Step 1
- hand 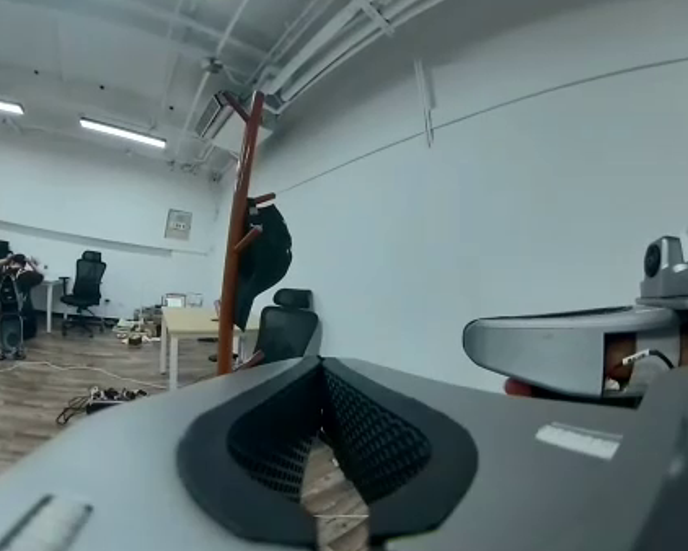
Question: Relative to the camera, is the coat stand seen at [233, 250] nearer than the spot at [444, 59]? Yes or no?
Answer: yes

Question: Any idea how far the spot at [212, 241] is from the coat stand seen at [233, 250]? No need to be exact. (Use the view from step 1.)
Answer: 456 cm

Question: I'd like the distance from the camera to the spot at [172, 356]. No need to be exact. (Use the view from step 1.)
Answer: 160 cm

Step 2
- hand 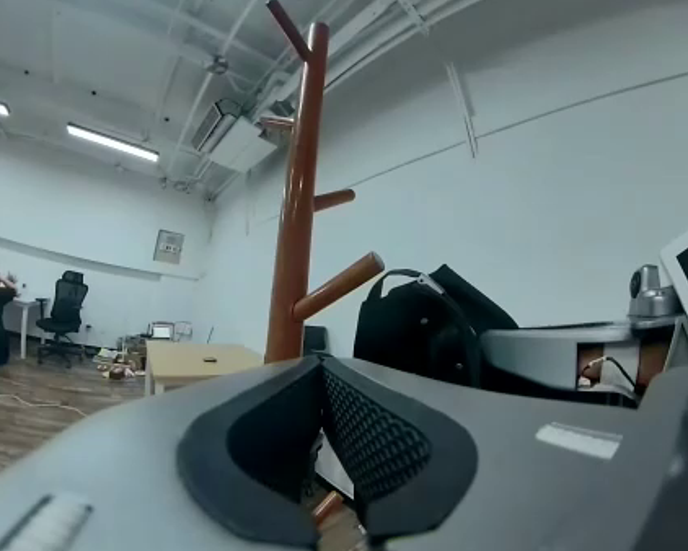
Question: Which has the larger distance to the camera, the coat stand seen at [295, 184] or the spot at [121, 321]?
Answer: the spot at [121, 321]

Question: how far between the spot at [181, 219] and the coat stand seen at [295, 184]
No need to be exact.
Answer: 471 cm

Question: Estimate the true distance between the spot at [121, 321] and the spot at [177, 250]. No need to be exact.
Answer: 155 cm

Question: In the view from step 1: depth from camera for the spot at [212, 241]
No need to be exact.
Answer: 436 cm

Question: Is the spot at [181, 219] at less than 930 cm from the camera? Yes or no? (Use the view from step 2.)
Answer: yes

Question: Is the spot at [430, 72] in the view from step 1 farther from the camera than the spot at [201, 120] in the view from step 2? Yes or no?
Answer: no

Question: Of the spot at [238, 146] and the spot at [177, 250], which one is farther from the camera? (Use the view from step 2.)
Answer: the spot at [177, 250]

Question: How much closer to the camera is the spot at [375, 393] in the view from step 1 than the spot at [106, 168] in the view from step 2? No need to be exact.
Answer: 274 cm

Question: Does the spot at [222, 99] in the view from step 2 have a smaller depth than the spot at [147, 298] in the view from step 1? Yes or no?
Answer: yes

